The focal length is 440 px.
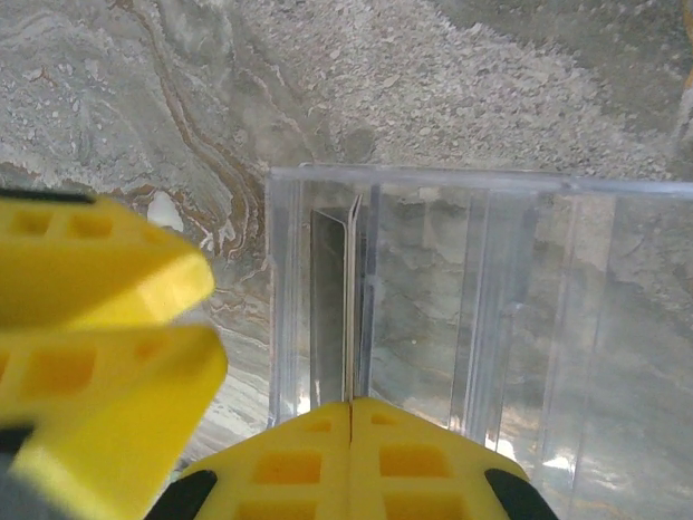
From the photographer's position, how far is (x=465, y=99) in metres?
0.135

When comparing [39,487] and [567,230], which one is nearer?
[39,487]

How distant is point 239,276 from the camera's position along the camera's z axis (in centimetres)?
18.2

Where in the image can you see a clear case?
[489,301]

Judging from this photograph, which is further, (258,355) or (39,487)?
(258,355)

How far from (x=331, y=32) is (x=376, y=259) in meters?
0.080

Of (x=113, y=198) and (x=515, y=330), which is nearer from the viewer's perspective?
(x=515, y=330)

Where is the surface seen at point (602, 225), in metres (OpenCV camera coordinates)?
(0.074, -0.010, 0.126)

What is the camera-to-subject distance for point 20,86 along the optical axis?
0.220 metres

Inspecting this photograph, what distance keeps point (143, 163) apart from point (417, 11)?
0.132 metres

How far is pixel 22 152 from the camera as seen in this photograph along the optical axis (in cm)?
22.8

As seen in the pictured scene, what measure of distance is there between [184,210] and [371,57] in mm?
101

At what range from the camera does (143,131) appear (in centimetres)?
19.1

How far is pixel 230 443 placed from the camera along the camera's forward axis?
0.199 m

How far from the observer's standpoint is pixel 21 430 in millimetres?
64

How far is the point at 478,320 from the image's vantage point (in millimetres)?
145

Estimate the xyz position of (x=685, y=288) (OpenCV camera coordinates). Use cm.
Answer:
(9.4, 0.8, 12.0)

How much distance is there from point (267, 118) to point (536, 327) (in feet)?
0.395
